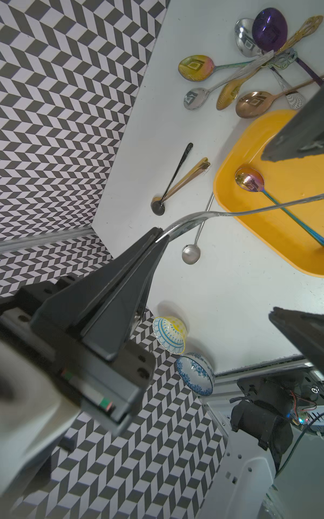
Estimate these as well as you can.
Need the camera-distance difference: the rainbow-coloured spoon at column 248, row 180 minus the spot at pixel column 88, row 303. Roughly 23.3cm
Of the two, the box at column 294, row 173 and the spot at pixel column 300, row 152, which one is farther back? The box at column 294, row 173
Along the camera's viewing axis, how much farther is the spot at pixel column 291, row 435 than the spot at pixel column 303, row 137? Roughly 26.4cm
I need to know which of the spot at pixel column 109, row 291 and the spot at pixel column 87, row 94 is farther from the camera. The spot at pixel column 87, row 94
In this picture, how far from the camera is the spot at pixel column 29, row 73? Roughly 34.1cm
